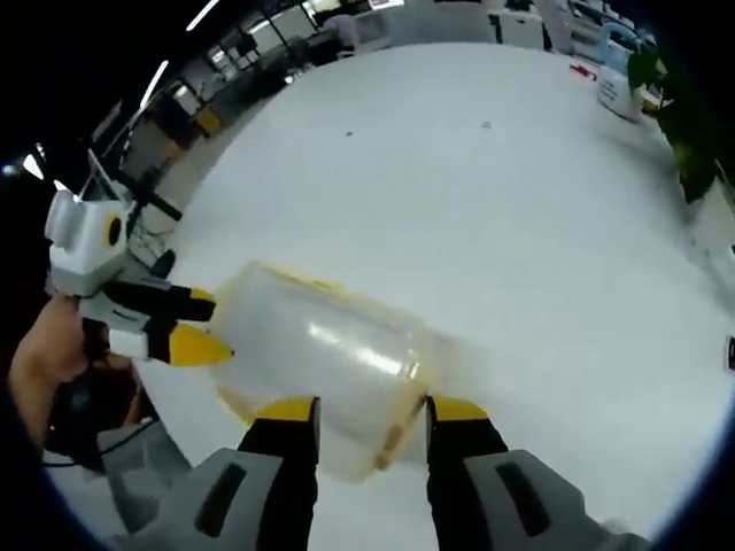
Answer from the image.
### Pixel column 550, row 295 vs pixel column 272, row 215: is the first one farther from the camera?
No

### what is distance of pixel column 454, row 140 to the camera
I need it in m.
0.260 m

### What's the distance from my viewpoint to pixel column 517, row 256? I need it in m.
0.185 m

### which is deeper pixel column 487, row 333 or pixel column 458, row 207
Pixel column 458, row 207

### How much is the distance from pixel column 454, row 140 to pixel column 517, row 256? I need it in m.
0.177 m

### Estimate how far from the lens pixel column 565, row 319 is. I need it in m.
0.150 m

### What's the 3D distance pixel column 272, row 215 to pixel column 458, row 207? I need it in m.
0.251 m

